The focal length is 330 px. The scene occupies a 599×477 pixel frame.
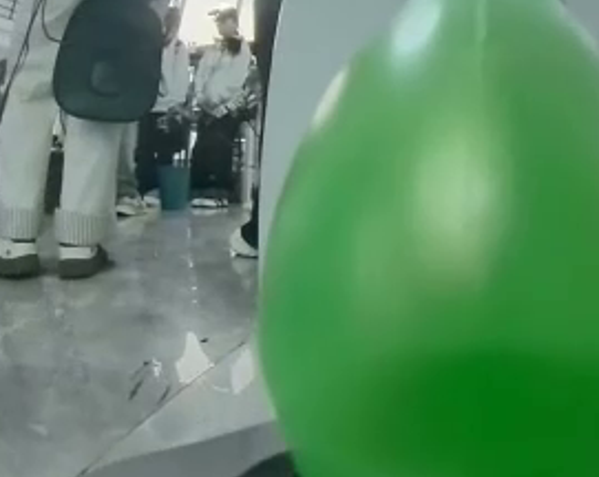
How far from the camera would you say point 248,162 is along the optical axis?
9.741 ft

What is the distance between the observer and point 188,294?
0.739 metres

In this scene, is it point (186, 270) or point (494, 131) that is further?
point (186, 270)

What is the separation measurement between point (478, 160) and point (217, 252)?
3.853 ft

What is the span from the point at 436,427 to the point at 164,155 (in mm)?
3302

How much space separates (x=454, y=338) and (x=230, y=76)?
3142 millimetres

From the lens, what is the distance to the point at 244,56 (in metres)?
2.783

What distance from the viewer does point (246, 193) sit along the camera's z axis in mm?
3020

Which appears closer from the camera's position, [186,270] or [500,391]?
[500,391]

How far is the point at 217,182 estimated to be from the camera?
3.005 m

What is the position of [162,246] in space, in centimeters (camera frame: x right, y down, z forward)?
(-48.1, 2.7, 127.2)

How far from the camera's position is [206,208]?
304.6 cm

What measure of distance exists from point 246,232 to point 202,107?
7.235 ft

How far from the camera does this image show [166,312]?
63.9 centimetres

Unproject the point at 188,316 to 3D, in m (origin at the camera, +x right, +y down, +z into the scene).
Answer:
(-0.192, 0.130, 0.614)

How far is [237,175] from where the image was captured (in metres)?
2.996

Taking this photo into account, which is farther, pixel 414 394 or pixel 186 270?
pixel 186 270

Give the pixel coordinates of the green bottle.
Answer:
[474, 308]
